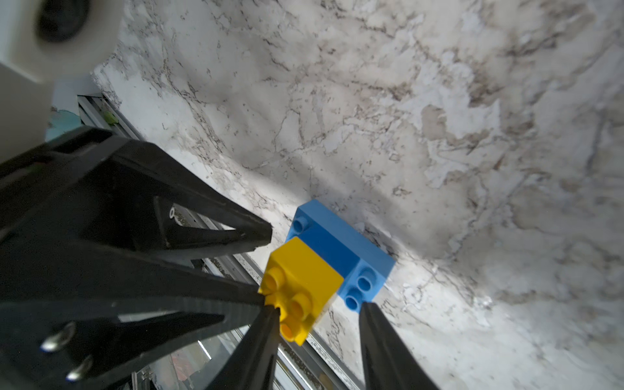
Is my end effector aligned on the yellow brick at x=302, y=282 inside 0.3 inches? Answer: no
